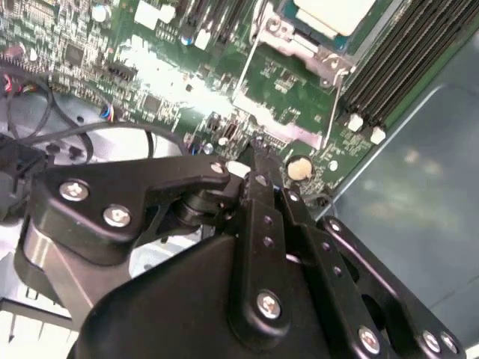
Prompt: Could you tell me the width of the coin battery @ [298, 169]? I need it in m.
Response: ~0.021 m

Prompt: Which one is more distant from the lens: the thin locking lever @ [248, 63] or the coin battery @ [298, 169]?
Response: The coin battery

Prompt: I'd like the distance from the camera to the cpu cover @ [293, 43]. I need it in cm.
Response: ~18.4 cm

